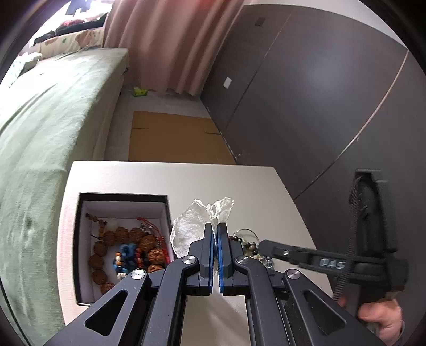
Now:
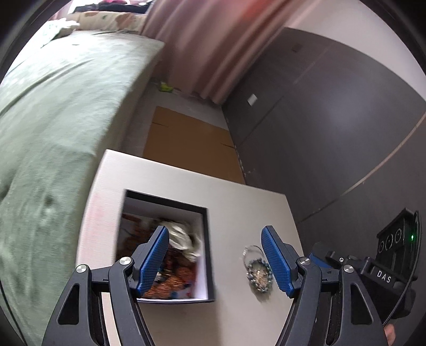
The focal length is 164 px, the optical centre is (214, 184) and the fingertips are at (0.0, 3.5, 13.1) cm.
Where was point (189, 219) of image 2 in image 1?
[157, 212]
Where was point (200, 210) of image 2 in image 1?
[162, 199]
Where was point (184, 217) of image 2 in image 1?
[151, 210]
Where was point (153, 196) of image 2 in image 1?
[112, 194]
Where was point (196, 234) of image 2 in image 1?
[162, 227]
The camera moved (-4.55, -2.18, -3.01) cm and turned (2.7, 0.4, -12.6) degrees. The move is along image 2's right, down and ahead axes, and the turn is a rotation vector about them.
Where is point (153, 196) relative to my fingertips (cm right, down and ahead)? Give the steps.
Match in image 1: (112, 194)
Lens distortion: too large to triangulate
Estimated depth ≈ 17.7 cm
Right of the camera ≈ -6.9 cm
Down from the camera ≈ 1.4 cm
Offset = (right, down, depth) - fingertips = (-6.9, 1.4, 17.7) - (0.0, 3.5, 13.1) = (-6.9, -2.1, 4.6) cm
Between the fingers? no
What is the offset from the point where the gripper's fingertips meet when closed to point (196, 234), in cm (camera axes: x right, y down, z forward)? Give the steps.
Match in image 1: (162, 227)
Lens distortion: small
Without the rotation = (162, 227) rotated by (-2.7, -0.4, 12.6) degrees = (151, 223)
Shift in x = 151 - 196 = -45 px
Pixels from centre = 151 - 214 = -63 px
Depth = (focal length * move right - pixels from centre * move ahead) / shift = (164 * (-4.55) - (-63) * (-3.01)) / (-45) = (-746.2 - 189.63) / (-45) = -935.83 / (-45) = 20.8 cm
Right of the camera ≈ -2.4 cm
Down from the camera ≈ 6.6 cm
Offset = (right, down, depth) - fingertips = (-2.4, 6.6, 20.8) - (0.0, 3.5, 13.1) = (-2.4, 3.1, 7.7) cm
Between the fingers? no
